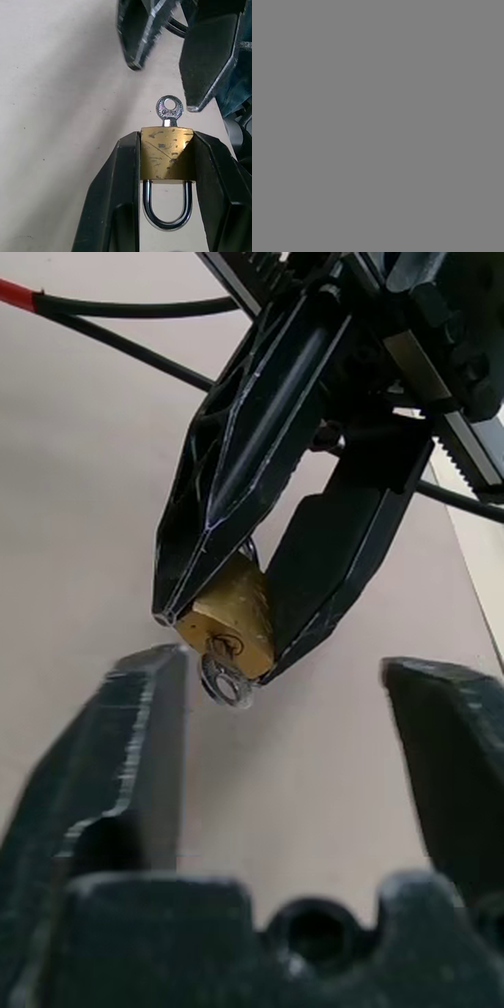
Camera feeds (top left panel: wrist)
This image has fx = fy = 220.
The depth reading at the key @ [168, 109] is 4.0 inches.
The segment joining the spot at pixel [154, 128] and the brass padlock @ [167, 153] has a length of 0.5 inches.
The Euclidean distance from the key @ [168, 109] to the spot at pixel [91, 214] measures 2.3 inches.
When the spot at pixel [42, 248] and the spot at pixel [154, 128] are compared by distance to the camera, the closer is the spot at pixel [154, 128].
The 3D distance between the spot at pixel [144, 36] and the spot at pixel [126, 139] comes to 1.5 inches.
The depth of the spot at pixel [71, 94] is 8.1 inches.
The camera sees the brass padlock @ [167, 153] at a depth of 3.5 inches.
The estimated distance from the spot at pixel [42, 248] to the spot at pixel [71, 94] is 4.8 inches.
